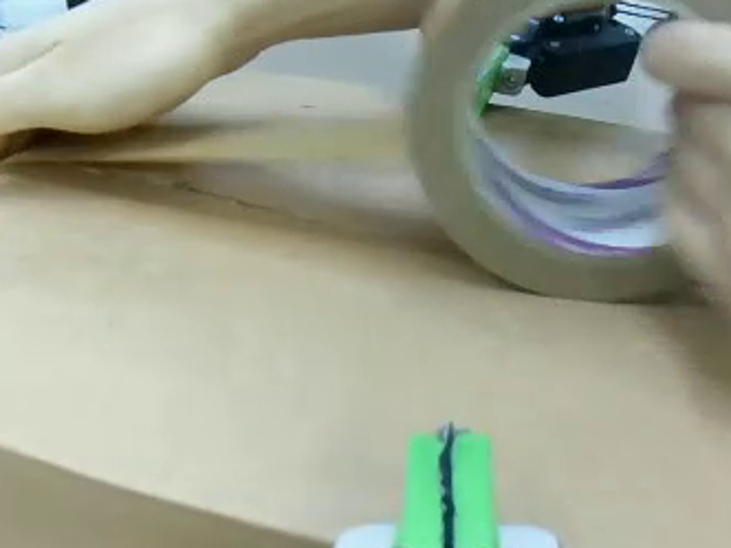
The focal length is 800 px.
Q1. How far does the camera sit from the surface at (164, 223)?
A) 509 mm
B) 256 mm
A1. B

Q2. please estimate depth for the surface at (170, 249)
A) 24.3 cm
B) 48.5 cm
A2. A

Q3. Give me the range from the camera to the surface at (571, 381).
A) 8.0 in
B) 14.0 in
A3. A

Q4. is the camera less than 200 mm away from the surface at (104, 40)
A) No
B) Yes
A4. A

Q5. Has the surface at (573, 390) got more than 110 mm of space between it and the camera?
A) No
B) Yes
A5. B

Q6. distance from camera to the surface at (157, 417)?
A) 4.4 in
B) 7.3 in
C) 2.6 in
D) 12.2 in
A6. B

